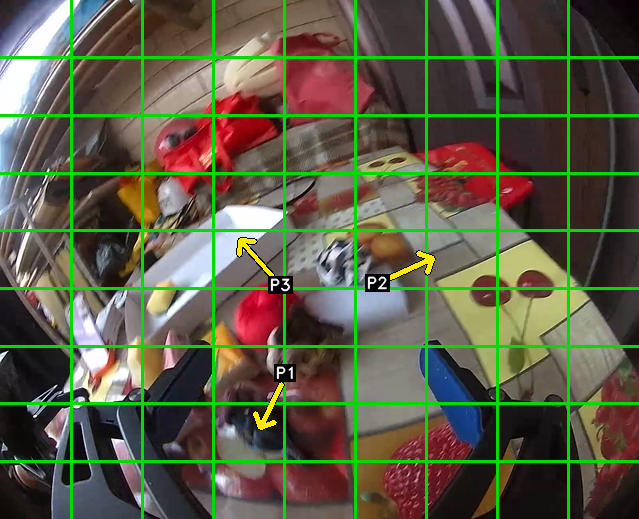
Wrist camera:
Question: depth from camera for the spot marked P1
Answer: About 13.4 cm.

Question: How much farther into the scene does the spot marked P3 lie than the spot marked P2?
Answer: About 20.7 cm.

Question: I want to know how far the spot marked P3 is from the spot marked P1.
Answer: About 36.1 cm.

